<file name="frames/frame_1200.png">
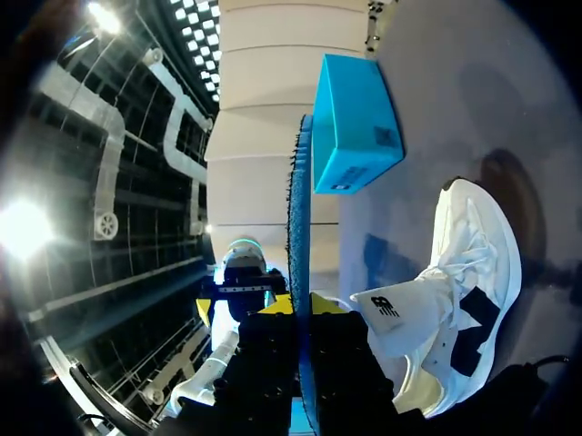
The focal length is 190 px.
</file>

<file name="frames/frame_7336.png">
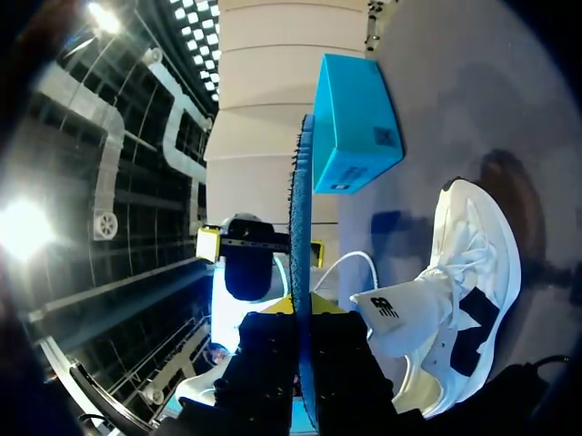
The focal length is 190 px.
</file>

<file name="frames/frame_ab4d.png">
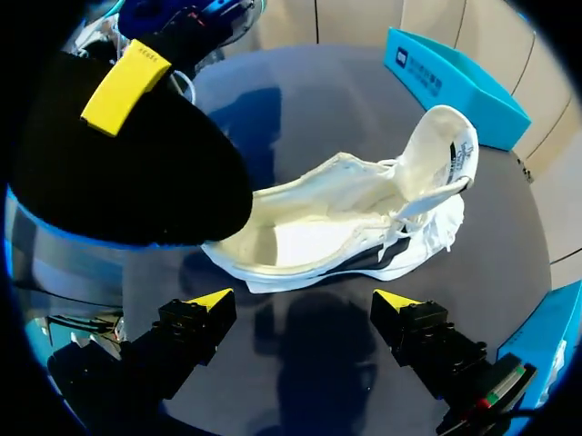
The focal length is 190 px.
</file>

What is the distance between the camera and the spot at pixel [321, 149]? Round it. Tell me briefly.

About 28 centimetres from the camera.

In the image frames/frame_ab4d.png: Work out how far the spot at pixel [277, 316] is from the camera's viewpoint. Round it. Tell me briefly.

The depth is 20 centimetres.

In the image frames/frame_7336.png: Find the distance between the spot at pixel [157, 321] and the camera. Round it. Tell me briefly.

396 centimetres from the camera.

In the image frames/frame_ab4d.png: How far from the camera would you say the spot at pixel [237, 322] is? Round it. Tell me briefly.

The depth is 20 centimetres.

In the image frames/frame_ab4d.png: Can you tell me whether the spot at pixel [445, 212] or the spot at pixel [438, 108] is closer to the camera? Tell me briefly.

Looks like the spot at pixel [438, 108].

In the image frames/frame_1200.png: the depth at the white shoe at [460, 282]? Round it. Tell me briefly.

Estimated at 12 centimetres.

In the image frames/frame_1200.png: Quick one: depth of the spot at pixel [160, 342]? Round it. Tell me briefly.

I'd say 378 centimetres.

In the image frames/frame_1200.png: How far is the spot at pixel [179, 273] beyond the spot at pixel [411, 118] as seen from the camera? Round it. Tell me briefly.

I'd say 506 centimetres.

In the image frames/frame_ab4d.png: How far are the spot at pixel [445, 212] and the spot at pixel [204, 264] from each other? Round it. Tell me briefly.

Around 28 centimetres.

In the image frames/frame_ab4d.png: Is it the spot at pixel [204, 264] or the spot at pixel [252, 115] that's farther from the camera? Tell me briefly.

The spot at pixel [252, 115] sits farther back.

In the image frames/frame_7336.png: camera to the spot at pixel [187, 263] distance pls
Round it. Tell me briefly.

Looks like 572 centimetres.

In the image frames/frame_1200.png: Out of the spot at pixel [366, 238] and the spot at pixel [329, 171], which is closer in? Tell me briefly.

The spot at pixel [329, 171].

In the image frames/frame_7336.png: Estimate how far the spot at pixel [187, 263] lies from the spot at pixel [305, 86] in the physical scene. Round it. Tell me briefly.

That's roughly 641 centimetres.

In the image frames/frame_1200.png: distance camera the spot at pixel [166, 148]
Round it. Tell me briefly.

The depth is 432 centimetres.

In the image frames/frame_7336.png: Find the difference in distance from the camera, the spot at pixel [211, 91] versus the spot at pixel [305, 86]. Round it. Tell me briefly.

294 centimetres, approximately.

